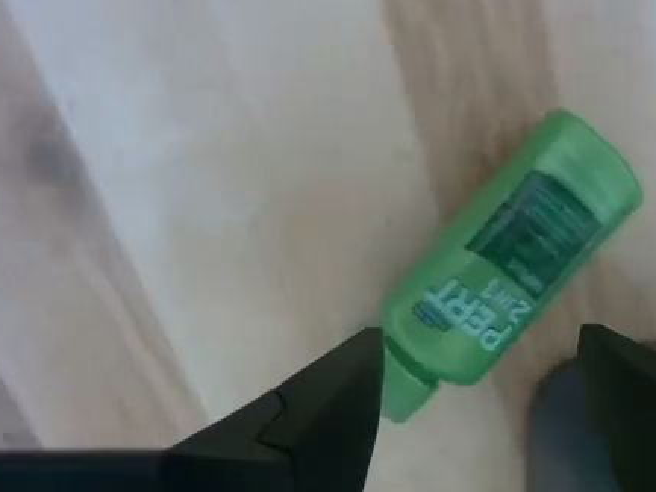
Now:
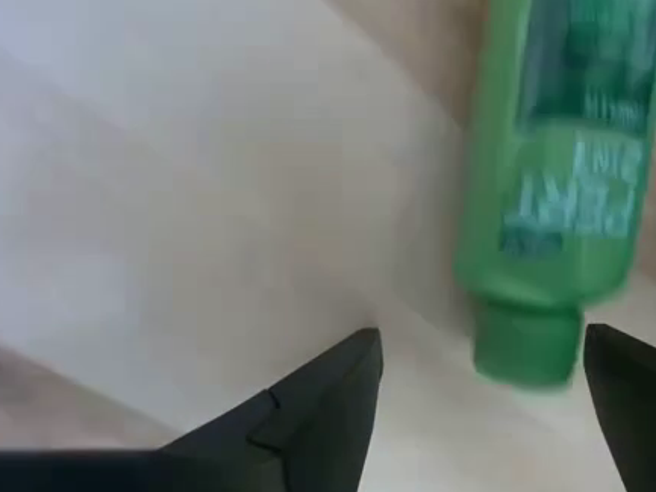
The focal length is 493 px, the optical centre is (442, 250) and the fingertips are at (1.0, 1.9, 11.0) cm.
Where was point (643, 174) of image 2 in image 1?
[524, 321]
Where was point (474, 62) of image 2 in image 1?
[472, 192]
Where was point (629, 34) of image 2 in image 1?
[562, 240]
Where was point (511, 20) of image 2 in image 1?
[503, 187]
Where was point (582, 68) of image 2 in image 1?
[522, 242]
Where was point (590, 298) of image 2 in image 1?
[444, 374]
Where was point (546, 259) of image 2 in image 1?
[432, 332]
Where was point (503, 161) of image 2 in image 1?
[447, 262]
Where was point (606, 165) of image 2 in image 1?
[503, 301]
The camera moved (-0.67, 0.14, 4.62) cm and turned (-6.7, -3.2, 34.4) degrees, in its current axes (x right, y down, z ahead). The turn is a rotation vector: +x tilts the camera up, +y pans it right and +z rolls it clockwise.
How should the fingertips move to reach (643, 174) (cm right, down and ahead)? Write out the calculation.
Same point in image 1: (524, 321)
Lens distortion: small
Without the rotation = (524, 321) rotated by (6.7, 3.2, -34.4) degrees = (560, 200)
Parallax in x = 560 - 643 = -83 px
Pixels from centre = 560 - 442 = 118 px
Depth = (focal length * move right - pixels from centre * move ahead) / parallax = (493 * (-0.67) - 118 * 4.62) / (-83) = (-330.31 - 545.16) / (-83) = -875.47 / (-83) = 10.5 cm
Right of the camera = (x - centre x) * depth / focal length = (643 - 442) * 10.5 / 493 = 4.3 cm
Down from the camera = (y - centre y) * depth / focal length = (174 - 250) * 10.5 / 493 = -1.6 cm
From the fingertips = (right, down, depth) - fingertips = (4.3, -1.6, 10.5) - (1.0, 1.9, 11.0) = (3.3, -3.5, -0.5) cm
Between the fingers? no
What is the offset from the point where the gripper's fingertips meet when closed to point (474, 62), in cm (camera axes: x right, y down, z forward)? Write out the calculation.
Same point in image 1: (472, 192)
Lens distortion: small
Without the rotation = (472, 192) rotated by (6.7, 3.2, -34.4) degrees = (443, 120)
Parallax in y = 120 - 62 = 58 px
Pixels from centre = 120 - 250 = -130 px
Depth = (focal length * move down - pixels from centre * move ahead) / parallax = (493 * 0.14 - (-130) * 4.62) / 58 = (69.02 - (-600.6)) / 58 = 669.62 / 58 = 11.5 cm
Right of the camera = (x - centre x) * depth / focal length = (474 - 442) * 11.5 / 493 = 0.7 cm
Down from the camera = (y - centre y) * depth / focal length = (62 - 250) * 11.5 / 493 = -4.4 cm
From the fingertips = (right, down, depth) - fingertips = (0.7, -4.4, 11.5) - (1.0, 1.9, 11.0) = (-0.3, -6.3, 0.5) cm
Between the fingers? no
